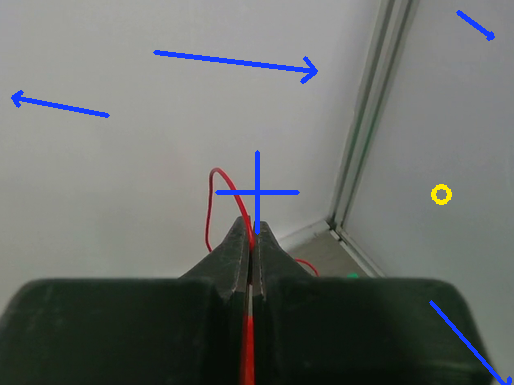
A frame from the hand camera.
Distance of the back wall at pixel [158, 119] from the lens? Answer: 32.9 cm.
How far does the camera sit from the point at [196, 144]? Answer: The camera is 37.4 cm from the point at [196, 144].
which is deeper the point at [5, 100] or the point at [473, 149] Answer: The point at [473, 149], I'd say.
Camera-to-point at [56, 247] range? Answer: 36.6 cm.
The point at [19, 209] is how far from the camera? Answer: I'd say 31.5 cm.
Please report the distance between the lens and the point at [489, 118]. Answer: 33.5 cm.
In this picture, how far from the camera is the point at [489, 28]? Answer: Roughly 30.7 cm from the viewpoint.
